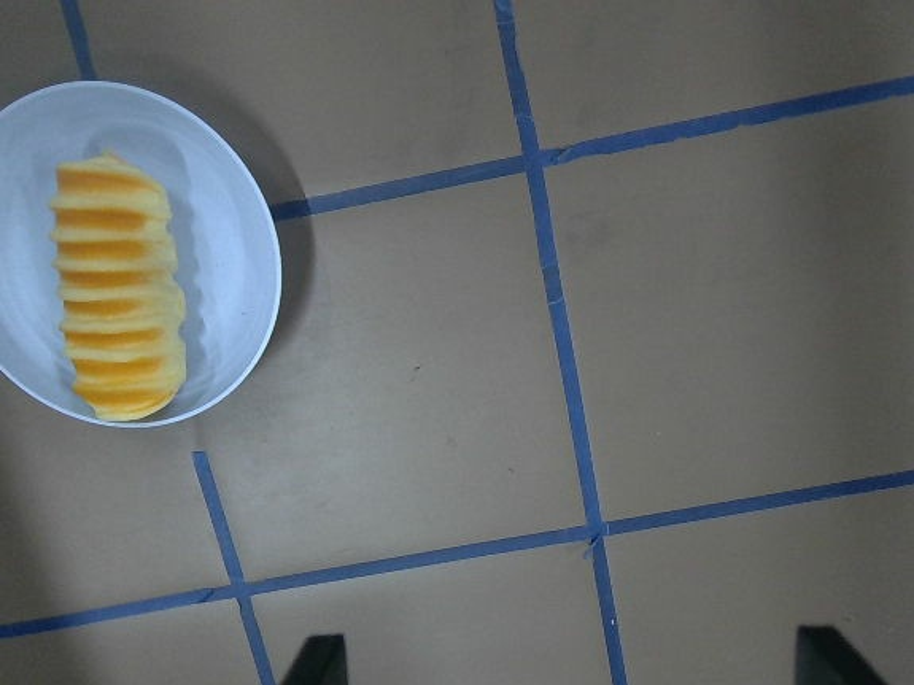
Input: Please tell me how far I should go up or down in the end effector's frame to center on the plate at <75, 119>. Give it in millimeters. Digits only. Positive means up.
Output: 178
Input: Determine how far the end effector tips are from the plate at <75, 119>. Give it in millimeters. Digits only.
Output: 428
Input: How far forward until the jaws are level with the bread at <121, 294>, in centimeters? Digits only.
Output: 26.4
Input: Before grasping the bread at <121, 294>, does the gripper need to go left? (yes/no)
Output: yes
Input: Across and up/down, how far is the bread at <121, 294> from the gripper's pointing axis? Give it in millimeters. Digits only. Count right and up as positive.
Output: -232, 78
